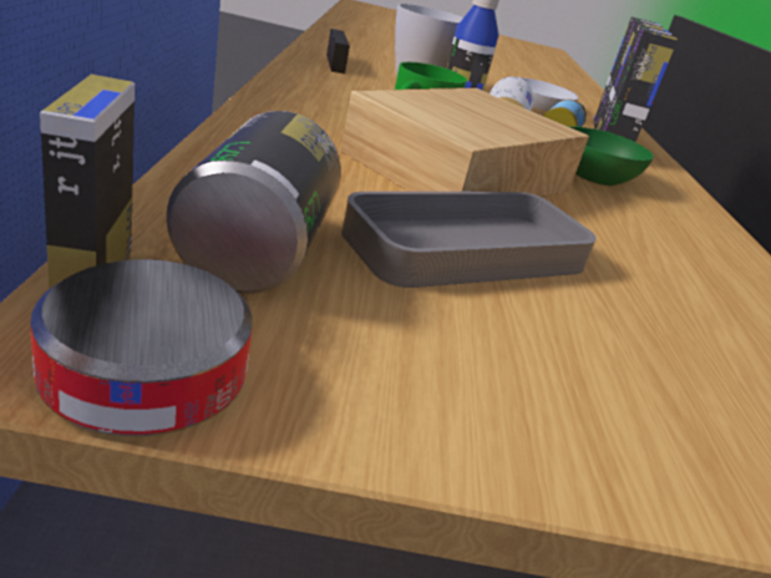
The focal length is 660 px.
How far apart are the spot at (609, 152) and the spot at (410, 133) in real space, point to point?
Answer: ~11.5 inches
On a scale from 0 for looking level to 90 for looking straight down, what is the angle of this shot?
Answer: ~30 degrees
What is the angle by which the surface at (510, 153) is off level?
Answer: ~89 degrees
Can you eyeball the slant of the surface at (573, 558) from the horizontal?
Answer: ~90 degrees
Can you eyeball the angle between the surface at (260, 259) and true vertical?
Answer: ~0 degrees
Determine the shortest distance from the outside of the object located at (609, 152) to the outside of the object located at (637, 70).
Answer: ~1.7 inches
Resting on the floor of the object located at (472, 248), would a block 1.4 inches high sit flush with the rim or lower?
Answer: No
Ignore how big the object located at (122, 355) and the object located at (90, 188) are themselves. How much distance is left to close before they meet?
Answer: ~0.2 inches
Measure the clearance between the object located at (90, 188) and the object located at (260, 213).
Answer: ~0.8 inches
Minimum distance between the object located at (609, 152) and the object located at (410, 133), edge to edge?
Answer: ~1.2 inches
